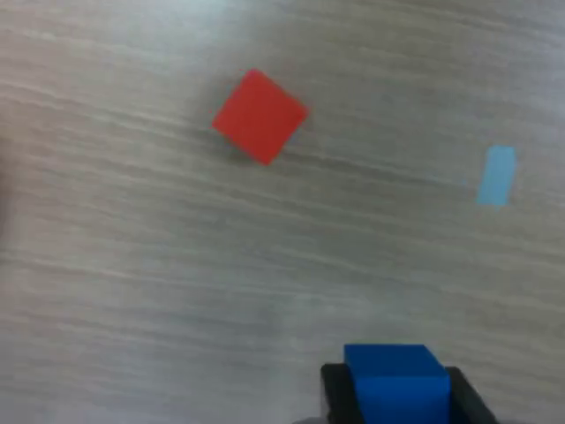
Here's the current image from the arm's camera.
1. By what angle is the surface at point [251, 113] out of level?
~1 deg
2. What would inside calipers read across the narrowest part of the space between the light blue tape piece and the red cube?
~7.5 cm
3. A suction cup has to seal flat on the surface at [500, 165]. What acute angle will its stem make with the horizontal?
~90 deg
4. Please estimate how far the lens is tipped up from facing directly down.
~14 deg
